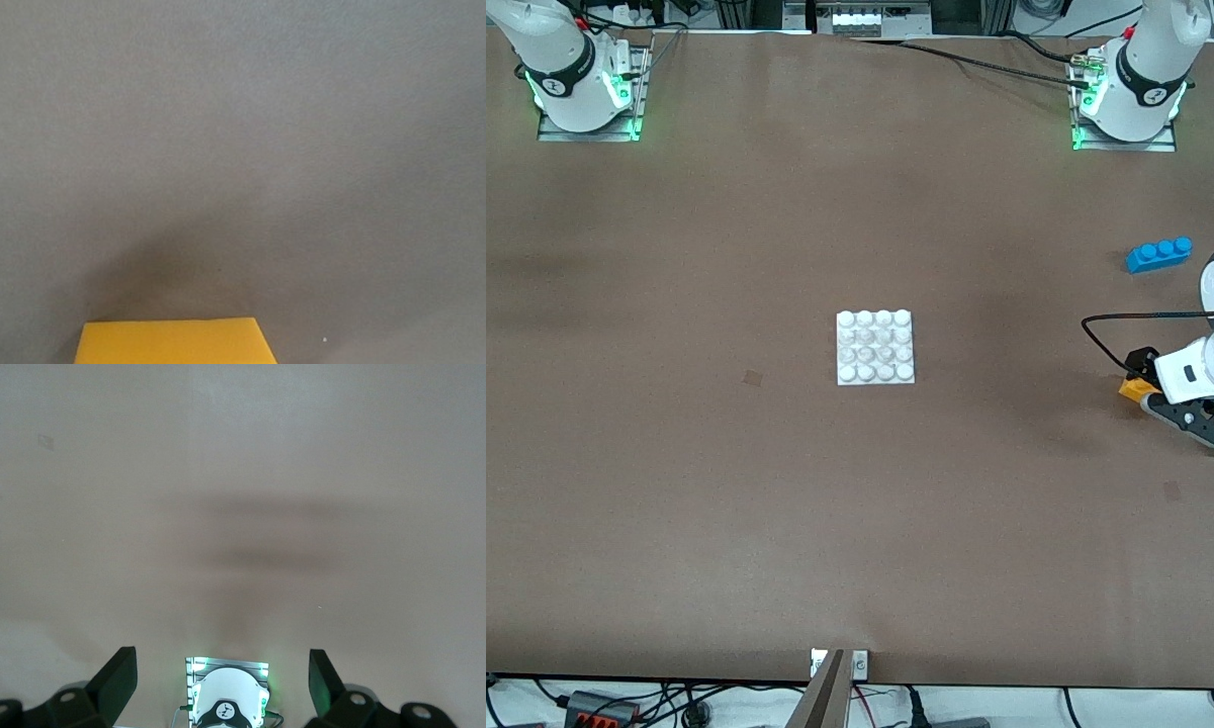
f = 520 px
Of the spot at (10, 13) and the spot at (422, 338), the lower depth value goes to the spot at (10, 13).
From the look of it, the spot at (137, 196) is 17.1 centimetres from the camera.
The spot at (309, 134) and the spot at (422, 338) sit about 9.1 centimetres from each other.
The spot at (286, 339) and the spot at (137, 196) sit about 7.7 centimetres from each other.
From where the picture was taken, the spot at (309, 134) is about 18.1 centimetres away.
The spot at (105, 274) appears at a camera distance of 17.3 centimetres.
